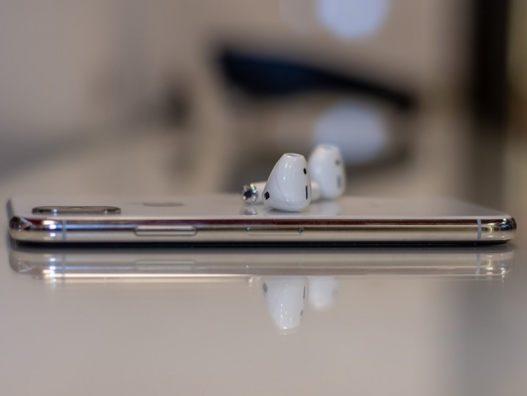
What's the biggest dimension of the silver smartphone near (253, 222) (millimeters)? A rough figure will do.
=> About 140 millimetres
Can you tell how far the silver smartphone near (253, 222) is from the camera (millimeters)? A rough figure will do.
=> About 283 millimetres
how far away is the white earbud near (258, 188) from the silver smartphone near (253, 222)
[millimeters] A rough figure will do.
=> About 30 millimetres
